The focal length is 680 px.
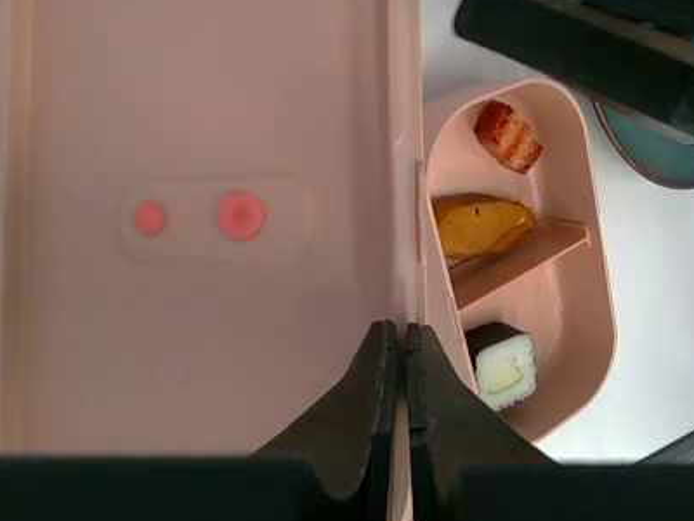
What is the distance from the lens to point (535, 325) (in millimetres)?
392

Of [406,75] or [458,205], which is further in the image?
[458,205]

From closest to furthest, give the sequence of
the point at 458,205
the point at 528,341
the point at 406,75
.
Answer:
the point at 406,75, the point at 458,205, the point at 528,341

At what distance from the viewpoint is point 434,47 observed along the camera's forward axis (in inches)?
12.79

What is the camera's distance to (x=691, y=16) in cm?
10.5

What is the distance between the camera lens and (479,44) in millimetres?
181

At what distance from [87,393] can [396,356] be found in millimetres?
84

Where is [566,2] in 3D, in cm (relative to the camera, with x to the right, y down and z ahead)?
(3.8, -4.4, 11.2)

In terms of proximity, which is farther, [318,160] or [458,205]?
[458,205]

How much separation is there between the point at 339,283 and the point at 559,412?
259 millimetres

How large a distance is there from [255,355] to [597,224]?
0.245 metres

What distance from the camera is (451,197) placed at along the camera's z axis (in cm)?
34.2

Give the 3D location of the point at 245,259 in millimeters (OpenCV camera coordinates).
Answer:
(-23, 0, 160)

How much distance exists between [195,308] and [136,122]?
46mm

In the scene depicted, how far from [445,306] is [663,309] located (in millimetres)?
228

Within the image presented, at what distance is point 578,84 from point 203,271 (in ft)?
0.360

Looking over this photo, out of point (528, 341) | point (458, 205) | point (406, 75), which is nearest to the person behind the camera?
point (406, 75)

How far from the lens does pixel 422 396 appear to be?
98mm

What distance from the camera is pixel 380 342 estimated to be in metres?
0.125

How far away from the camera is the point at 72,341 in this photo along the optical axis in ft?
0.544

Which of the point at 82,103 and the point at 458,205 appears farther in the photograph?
the point at 458,205

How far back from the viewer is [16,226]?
0.541 ft

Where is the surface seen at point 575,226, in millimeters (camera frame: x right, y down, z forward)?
(124, -18, 357)
